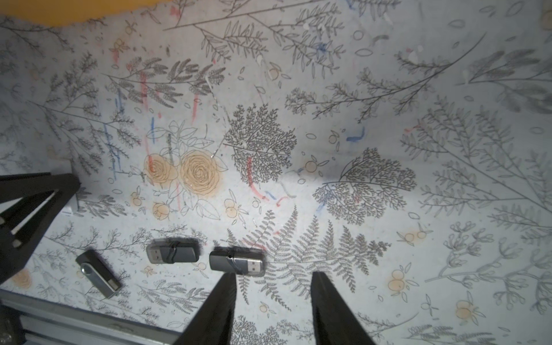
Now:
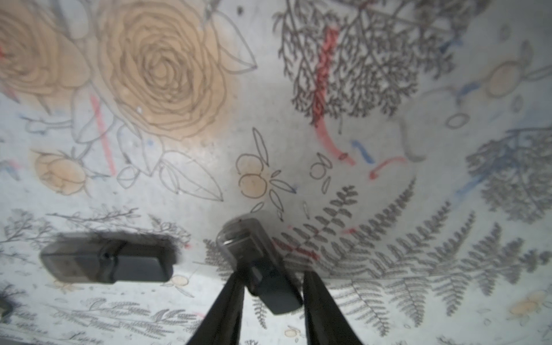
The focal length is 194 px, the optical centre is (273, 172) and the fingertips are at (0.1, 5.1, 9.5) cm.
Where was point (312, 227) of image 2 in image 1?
[259, 231]
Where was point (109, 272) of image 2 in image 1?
[172, 256]
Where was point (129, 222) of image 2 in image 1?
[182, 232]
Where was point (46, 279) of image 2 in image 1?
[141, 267]
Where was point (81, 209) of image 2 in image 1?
[164, 226]
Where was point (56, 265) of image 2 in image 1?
[151, 254]
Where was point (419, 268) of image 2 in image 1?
[318, 255]
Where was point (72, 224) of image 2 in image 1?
[159, 234]
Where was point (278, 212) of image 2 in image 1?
[243, 224]
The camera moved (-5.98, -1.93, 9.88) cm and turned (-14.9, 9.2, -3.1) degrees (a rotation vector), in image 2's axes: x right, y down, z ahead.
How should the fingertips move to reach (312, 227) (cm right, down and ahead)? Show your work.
In image 1: (259, 231)
Lens distortion: small
With the camera's turn undone = (259, 231) rotated by (14.9, -9.2, 3.1) degrees = (226, 178)
Shift in x = 226 - 312 = -86 px
Pixels from centre = 226 - 273 = -47 px
Depth = (focal length * move right - pixels from centre * move ahead) / shift = (194 * (-5.98) - (-47) * 9.88) / (-86) = (-1160.12 - (-464.36)) / (-86) = -695.76 / (-86) = 8.1 cm
Right of the camera = (x - centre x) * depth / focal length = (312 - 273) * 8.1 / 194 = 1.6 cm
Down from the camera = (y - centre y) * depth / focal length = (227 - 172) * 8.1 / 194 = 2.3 cm
Offset = (right, down, depth) - fingertips = (1.6, 2.3, 8.1) - (0.1, 5.1, 9.5) = (1.5, -2.8, -1.4) cm
If I closed now, would that point be between the fingertips? no
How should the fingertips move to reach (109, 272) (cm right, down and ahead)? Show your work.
In image 1: (172, 256)
Lens distortion: small
With the camera's turn undone = (172, 256) rotated by (14.9, -9.2, 3.1) degrees = (135, 200)
Shift in y = 200 - 272 = -72 px
Pixels from centre = 200 - 172 = 28 px
Depth = (focal length * move down - pixels from centre * move ahead) / shift = (194 * (-1.93) - 28 * 9.88) / (-72) = (-374.42 - 276.64) / (-72) = -651.06 / (-72) = 9.0 cm
Right of the camera: about -7.7 cm
Down from the camera: about 4.4 cm
Offset = (right, down, depth) - fingertips = (-7.7, 4.4, 9.0) - (0.1, 5.1, 9.5) = (-7.8, -0.7, -0.5) cm
If I closed now, would that point be between the fingertips? no
